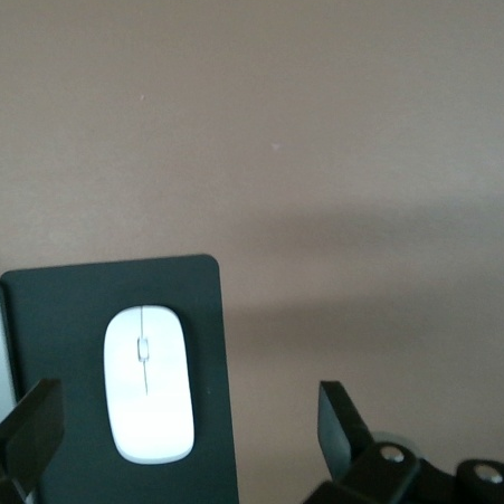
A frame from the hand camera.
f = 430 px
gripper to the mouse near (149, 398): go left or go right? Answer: left
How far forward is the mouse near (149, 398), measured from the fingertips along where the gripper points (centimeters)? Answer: 13.6
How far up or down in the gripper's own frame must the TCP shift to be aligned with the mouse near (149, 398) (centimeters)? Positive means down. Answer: 6.1
